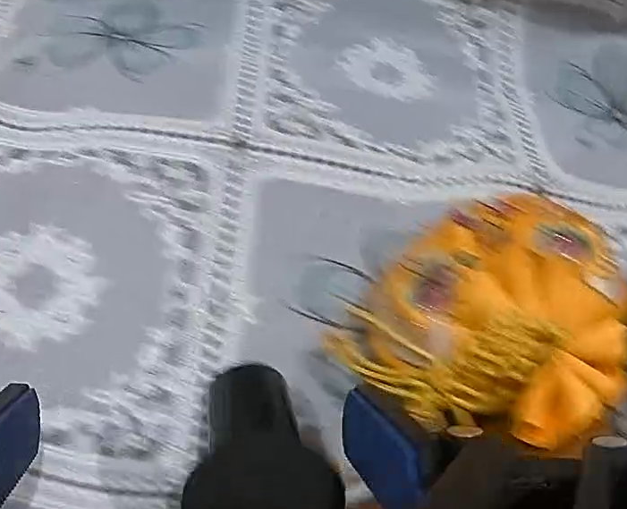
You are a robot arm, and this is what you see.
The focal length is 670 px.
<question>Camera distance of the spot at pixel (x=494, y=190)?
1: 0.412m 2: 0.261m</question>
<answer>2</answer>
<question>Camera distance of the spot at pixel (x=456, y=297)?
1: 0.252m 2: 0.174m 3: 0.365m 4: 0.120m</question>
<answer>2</answer>
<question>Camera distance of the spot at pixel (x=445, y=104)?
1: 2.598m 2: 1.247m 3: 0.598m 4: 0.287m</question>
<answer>4</answer>
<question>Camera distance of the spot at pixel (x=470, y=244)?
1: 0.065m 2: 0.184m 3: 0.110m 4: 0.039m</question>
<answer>2</answer>
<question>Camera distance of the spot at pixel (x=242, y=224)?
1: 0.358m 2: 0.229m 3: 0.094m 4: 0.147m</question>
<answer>2</answer>
